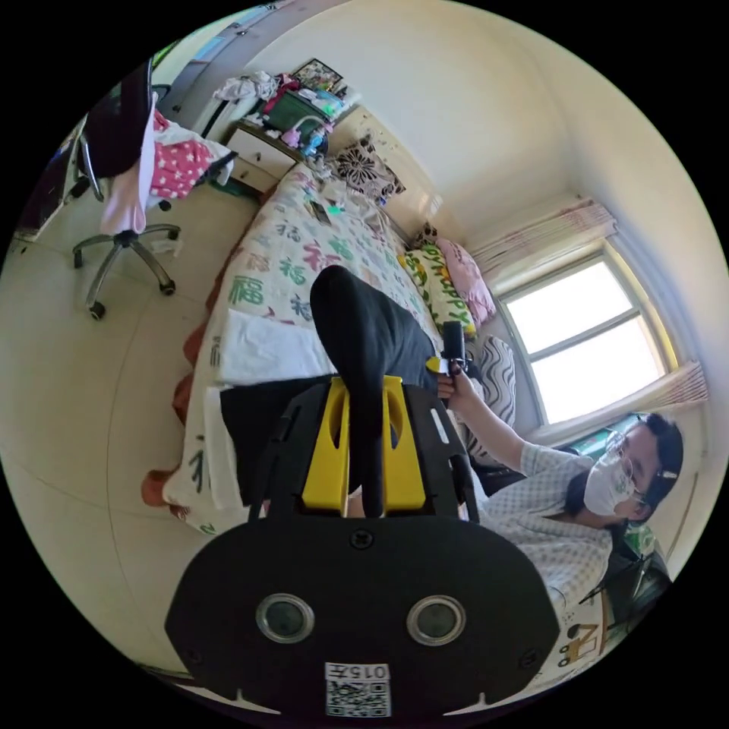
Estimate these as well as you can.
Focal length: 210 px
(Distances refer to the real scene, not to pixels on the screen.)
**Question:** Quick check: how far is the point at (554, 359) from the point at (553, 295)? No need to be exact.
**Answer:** 90 centimeters

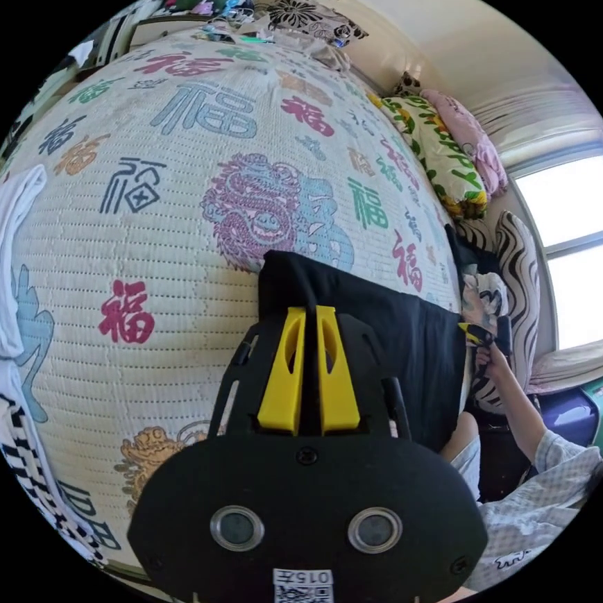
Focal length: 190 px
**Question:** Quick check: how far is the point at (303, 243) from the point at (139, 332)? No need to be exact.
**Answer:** 22 centimeters

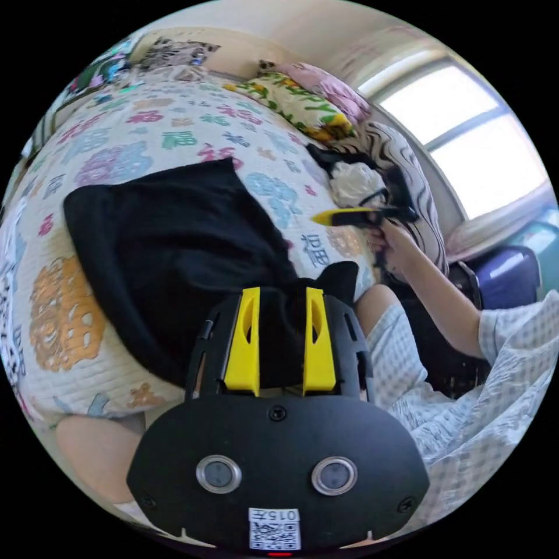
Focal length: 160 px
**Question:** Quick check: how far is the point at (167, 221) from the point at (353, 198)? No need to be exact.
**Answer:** 75 centimeters

